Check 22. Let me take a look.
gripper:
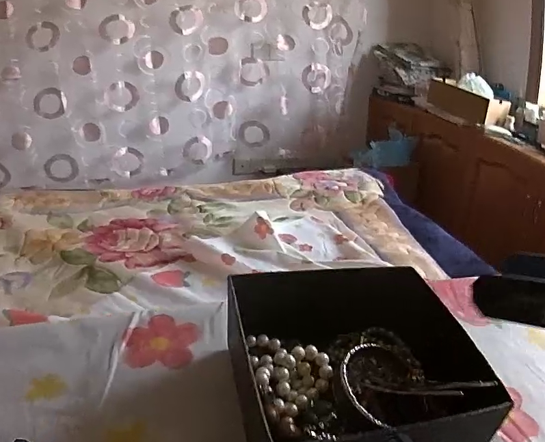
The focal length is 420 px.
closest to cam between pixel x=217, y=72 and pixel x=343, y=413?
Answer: pixel x=343, y=413
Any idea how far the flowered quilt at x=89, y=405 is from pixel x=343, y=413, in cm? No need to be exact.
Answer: 15 cm
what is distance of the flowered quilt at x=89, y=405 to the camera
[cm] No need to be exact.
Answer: 21 cm
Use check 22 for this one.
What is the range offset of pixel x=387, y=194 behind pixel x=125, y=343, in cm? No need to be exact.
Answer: 108 cm
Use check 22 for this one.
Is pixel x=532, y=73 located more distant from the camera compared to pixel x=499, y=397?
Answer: yes
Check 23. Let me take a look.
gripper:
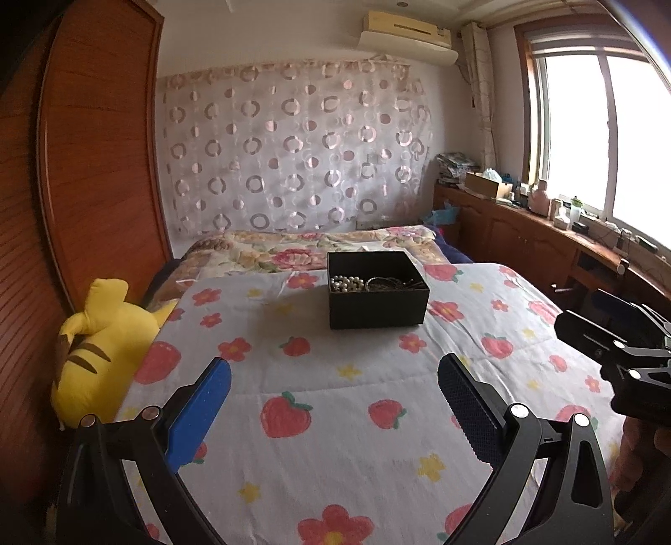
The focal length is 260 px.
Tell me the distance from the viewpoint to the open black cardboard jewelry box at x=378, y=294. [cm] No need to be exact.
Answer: 30 cm
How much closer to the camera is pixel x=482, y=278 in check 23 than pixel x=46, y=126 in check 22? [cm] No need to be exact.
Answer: 123 cm
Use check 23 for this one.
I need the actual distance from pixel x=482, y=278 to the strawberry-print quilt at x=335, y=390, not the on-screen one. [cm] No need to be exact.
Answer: 37 cm
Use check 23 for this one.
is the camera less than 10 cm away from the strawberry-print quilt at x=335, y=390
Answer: no
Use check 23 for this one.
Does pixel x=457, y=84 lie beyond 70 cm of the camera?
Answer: yes
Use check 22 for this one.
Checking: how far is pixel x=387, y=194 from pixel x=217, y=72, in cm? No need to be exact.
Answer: 101 cm
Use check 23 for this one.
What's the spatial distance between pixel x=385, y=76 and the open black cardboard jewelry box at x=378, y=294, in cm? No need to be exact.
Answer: 220 cm
